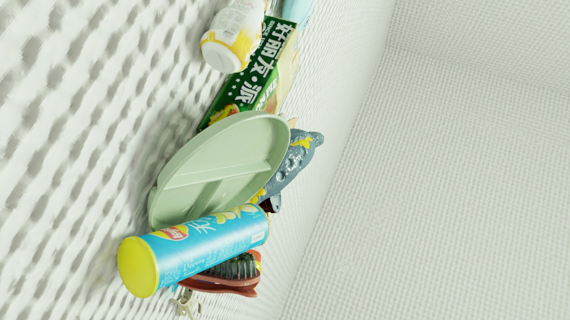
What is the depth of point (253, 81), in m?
0.620
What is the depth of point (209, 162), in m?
0.543
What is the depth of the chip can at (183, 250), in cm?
54.4
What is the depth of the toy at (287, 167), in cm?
82.5
